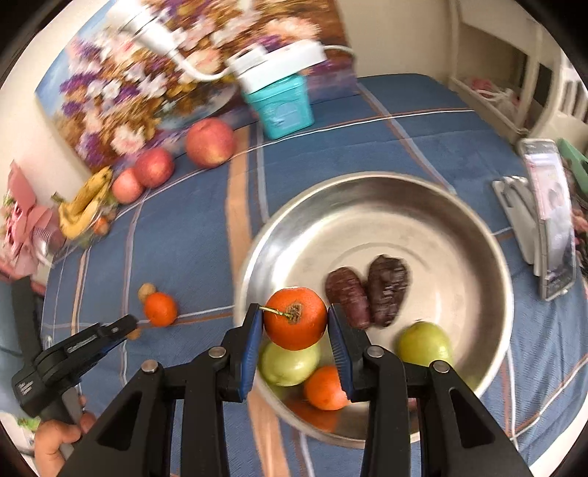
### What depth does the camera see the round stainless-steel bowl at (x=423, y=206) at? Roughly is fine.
Maybe 18 centimetres.

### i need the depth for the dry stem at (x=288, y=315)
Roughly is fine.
I'd say 10 centimetres.

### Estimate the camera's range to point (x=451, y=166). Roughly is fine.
About 21 centimetres.

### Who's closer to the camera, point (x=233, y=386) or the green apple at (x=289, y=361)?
Point (x=233, y=386) is the nearer one.

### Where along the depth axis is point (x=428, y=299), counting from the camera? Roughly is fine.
Depth: 16 centimetres.

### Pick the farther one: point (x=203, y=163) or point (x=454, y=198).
Point (x=203, y=163).

